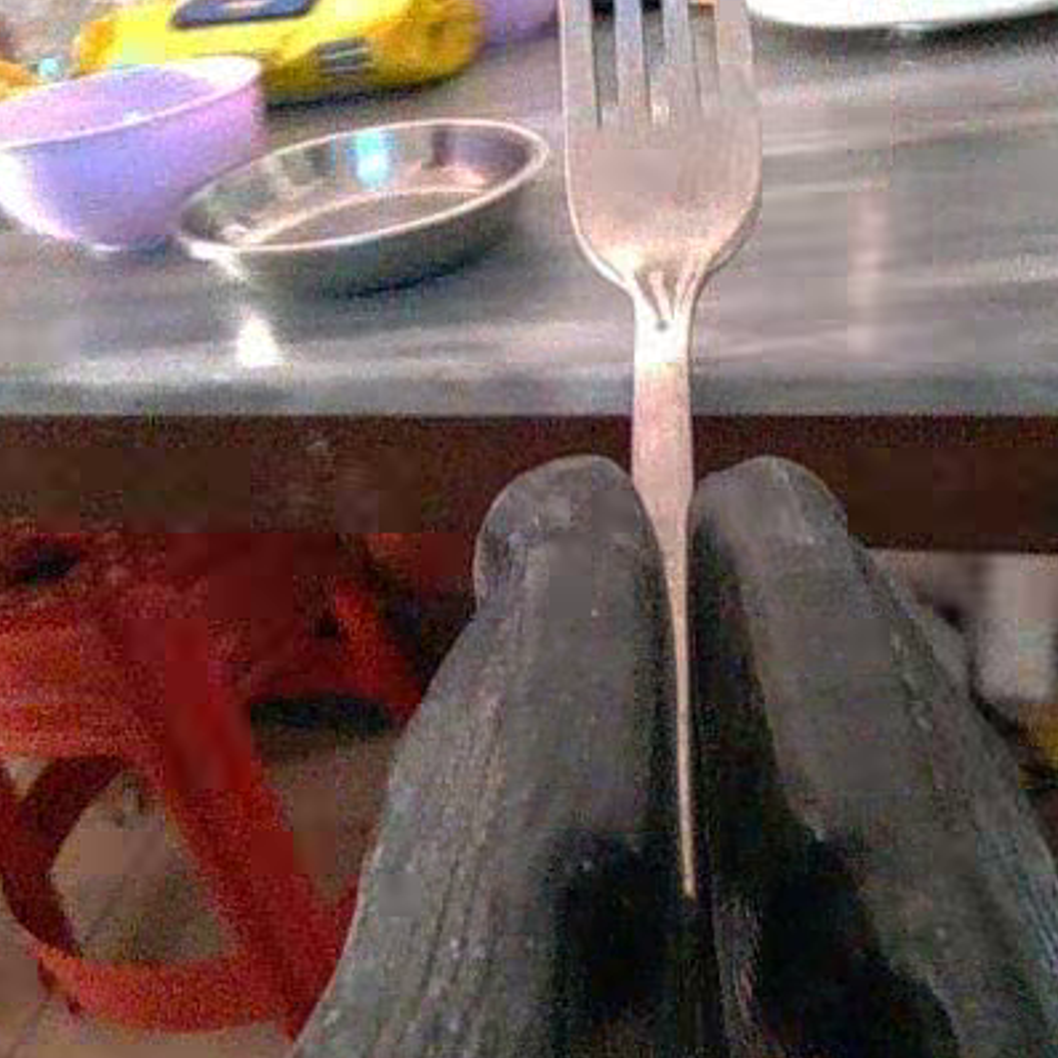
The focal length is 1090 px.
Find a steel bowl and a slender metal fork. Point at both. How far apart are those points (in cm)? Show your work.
Steel bowl: at (251, 222), depth ~ 48.5 cm
Slender metal fork: at (664, 155), depth ~ 13.2 cm
Difference across the image ~ 17.8 cm
Depth difference = 48.5 - 13.2 = 35.3 cm
Straight-line distance = sqrt(difference across the image**2 + depth difference**2) = sqrt(17.8**2 + 35.3**2) = 39.5 cm
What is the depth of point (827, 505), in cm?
9.0
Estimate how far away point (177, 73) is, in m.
0.543
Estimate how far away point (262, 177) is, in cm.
48.4
